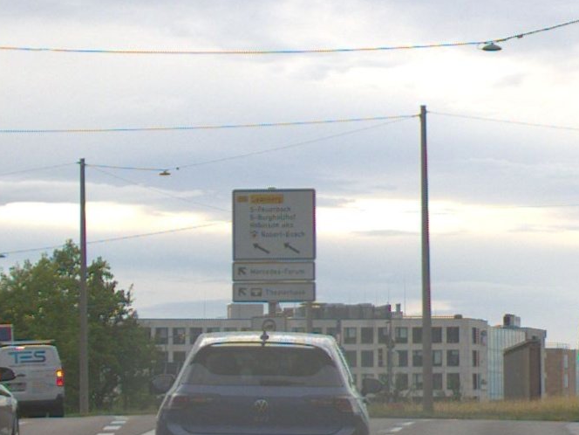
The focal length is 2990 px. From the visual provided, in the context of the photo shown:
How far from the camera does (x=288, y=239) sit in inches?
2982

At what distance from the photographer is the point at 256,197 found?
75.5 meters

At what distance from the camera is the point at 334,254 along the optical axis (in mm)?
75664

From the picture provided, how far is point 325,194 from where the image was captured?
2983 inches

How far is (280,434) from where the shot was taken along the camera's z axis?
23.2m

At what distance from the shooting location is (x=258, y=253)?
248ft

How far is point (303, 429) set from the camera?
2294cm

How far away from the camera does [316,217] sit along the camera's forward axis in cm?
7576
